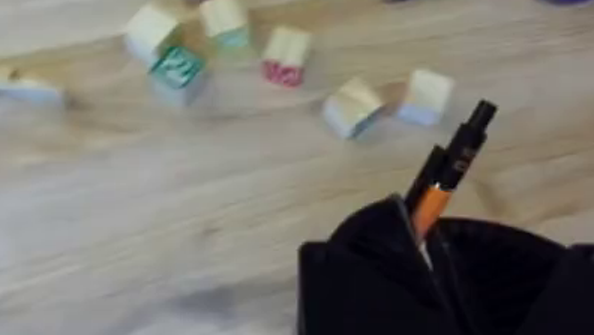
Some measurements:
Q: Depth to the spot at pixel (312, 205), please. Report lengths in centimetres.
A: ~41.0 centimetres
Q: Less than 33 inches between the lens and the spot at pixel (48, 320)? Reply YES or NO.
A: YES
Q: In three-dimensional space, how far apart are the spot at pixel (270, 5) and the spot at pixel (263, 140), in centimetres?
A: ~12.4 centimetres
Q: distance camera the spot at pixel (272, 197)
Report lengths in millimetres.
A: ~411 millimetres
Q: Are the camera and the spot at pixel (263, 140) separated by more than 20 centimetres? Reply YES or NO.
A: YES
